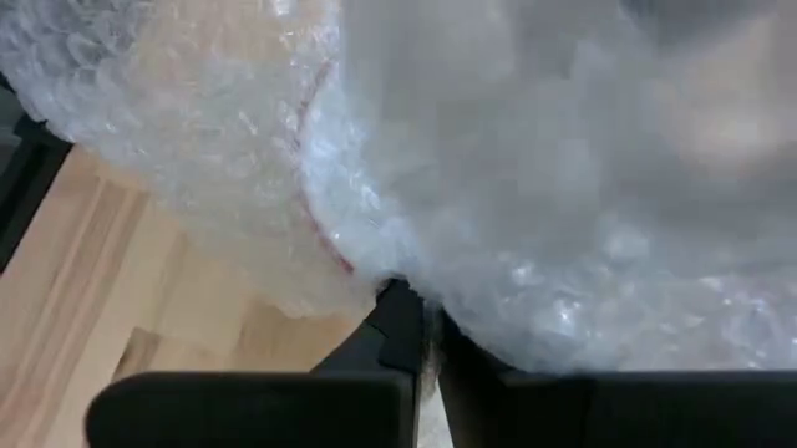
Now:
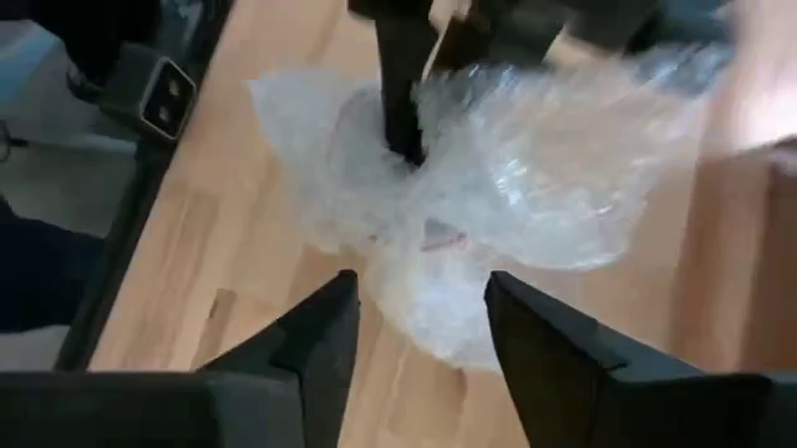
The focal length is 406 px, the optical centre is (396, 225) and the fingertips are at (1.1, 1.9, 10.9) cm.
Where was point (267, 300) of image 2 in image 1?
[206, 347]
